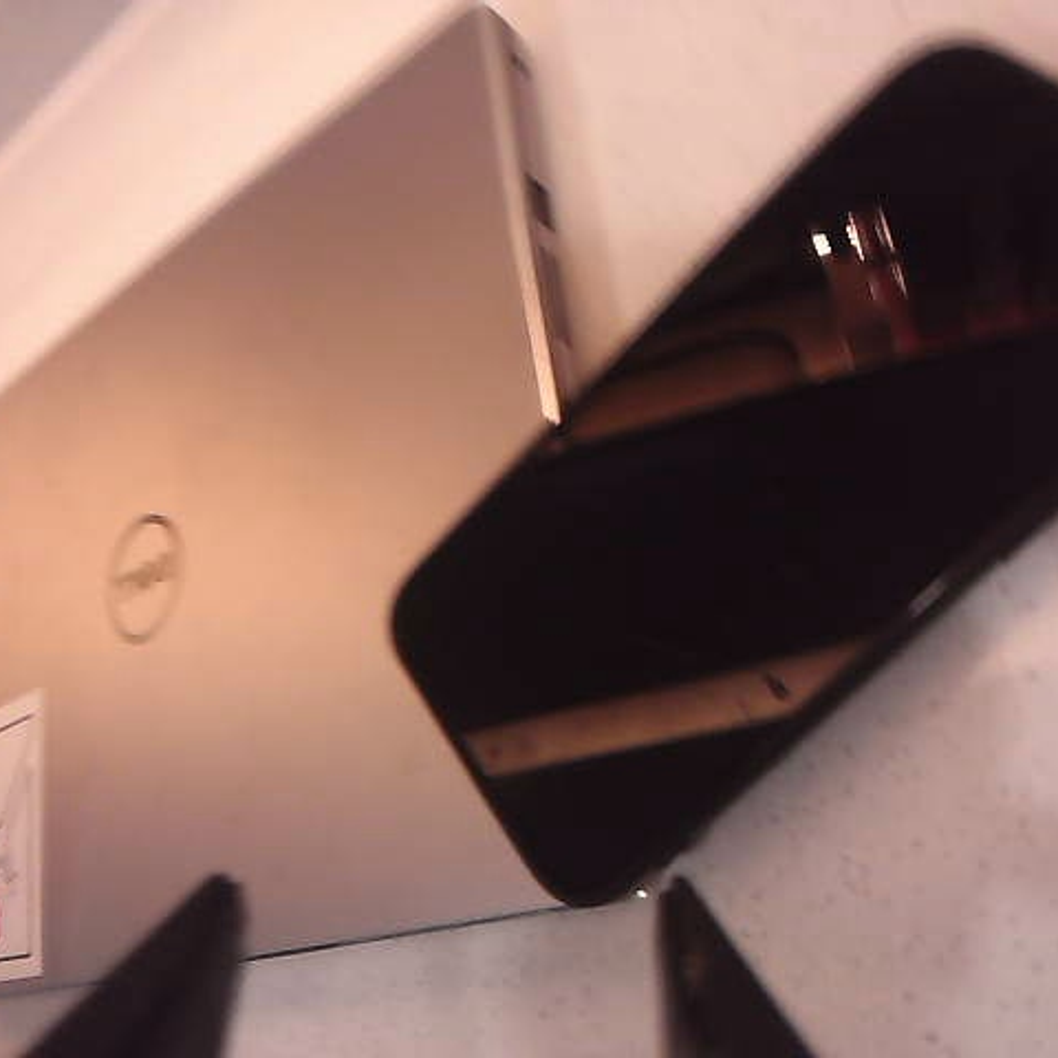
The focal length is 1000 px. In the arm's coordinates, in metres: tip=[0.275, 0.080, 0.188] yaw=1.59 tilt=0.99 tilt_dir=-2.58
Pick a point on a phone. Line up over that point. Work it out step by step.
Phone: at (825, 441)
Spot straight below the gripper: (893, 863)
Offset right in the image ≈ 0.000 m
Offset up in the image ≈ 0.073 m
Image right, in the arm's axes = (cos(yaw), sin(yaw)) = (cos(1.59), sin(1.59)) = (-0.019, 1.000)
Image up, in the arm's axes = (-sin(yaw), cos(yaw)) = (-1.000, -0.019)
Move = offset right * image right + offset up * image up = 0.000 * (-0.019, 1.000) + 0.073 * (-1.000, -0.019) = (-0.073, -0.001) m
New position = tip + move = (0.275, 0.080) + (-0.073, -0.001) = (0.202, 0.079) m
Length of the move = sqrt((-0.073)^2 + (-0.001)^2) = 0.073 m
Lined up before the move (within 0.02 m)? 0.073 >= 0.02, so no
